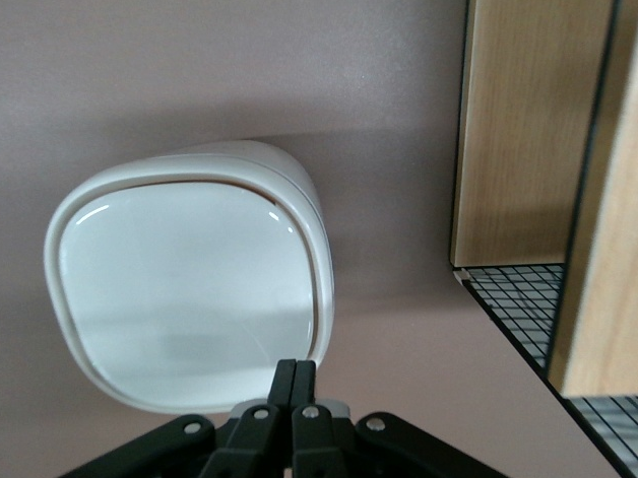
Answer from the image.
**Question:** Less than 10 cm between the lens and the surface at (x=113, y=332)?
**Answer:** Nope

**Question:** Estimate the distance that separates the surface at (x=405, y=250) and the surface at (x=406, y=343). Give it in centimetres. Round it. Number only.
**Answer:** 9

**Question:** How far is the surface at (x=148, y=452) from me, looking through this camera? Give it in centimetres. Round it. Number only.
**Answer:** 9

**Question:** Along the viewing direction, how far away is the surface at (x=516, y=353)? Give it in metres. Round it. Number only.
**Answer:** 0.36

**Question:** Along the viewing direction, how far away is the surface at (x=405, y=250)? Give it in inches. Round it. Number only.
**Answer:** 13

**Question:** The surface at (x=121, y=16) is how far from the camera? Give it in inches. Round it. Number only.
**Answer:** 11

